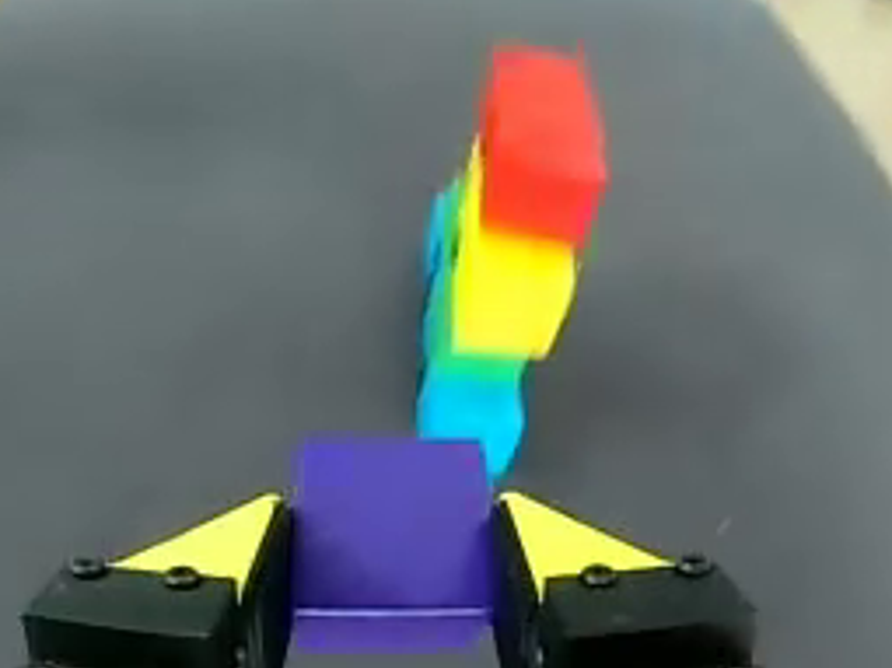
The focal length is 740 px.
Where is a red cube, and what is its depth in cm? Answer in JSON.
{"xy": [540, 120], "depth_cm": 21.4}
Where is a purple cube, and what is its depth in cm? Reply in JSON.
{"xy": [390, 508], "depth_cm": 10.9}
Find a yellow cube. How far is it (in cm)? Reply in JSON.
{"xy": [508, 288], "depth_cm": 21.2}
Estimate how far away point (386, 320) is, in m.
0.304
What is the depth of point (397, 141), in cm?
39.9
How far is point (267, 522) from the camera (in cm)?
9.6
